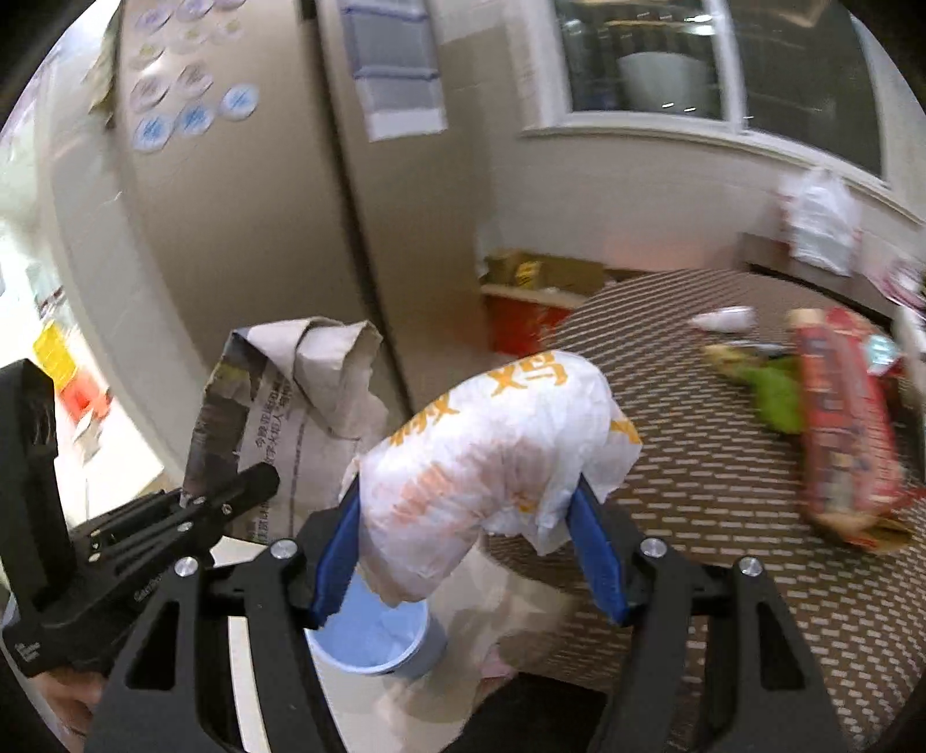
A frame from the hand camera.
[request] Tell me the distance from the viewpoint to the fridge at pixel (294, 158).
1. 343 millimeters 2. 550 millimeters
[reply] 2
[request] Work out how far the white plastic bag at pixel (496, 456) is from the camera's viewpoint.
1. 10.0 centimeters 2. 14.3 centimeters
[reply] 1
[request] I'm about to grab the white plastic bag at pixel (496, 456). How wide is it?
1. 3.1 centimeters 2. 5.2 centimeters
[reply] 2
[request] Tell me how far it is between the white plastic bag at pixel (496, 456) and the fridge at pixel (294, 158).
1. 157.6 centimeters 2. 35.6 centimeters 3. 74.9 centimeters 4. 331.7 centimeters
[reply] 3
